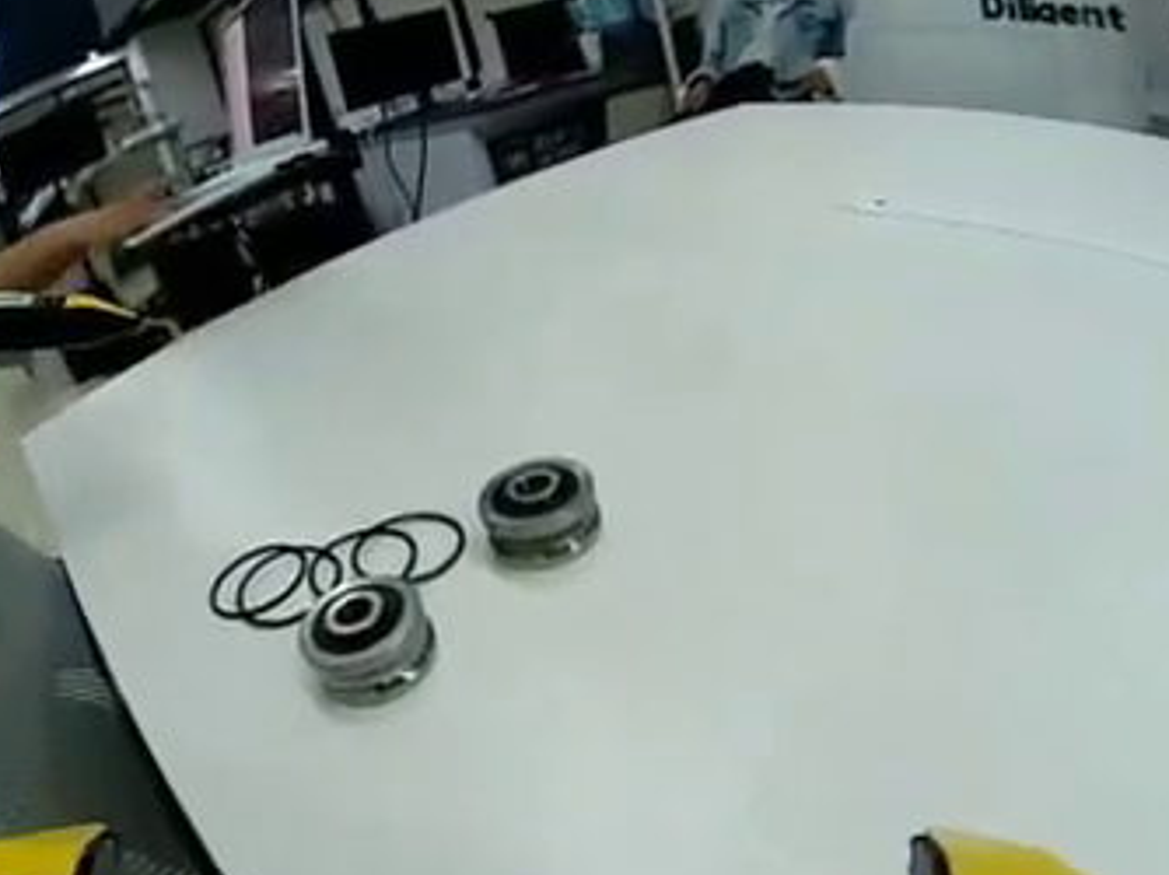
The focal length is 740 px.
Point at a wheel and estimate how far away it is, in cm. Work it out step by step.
Location: (537, 509)
Opposite edges: (485, 526), (597, 498)
Size in the image = sqrt((597 - 485)**2 + (526 - 498)**2) = 115 px
Actual size ~ 3.9 cm
Depth = focal length * actual size / size in the image = 740 * 3.9 / 115 = 25.1 cm
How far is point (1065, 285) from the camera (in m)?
0.324
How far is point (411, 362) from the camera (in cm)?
43.9
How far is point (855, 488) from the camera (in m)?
0.240
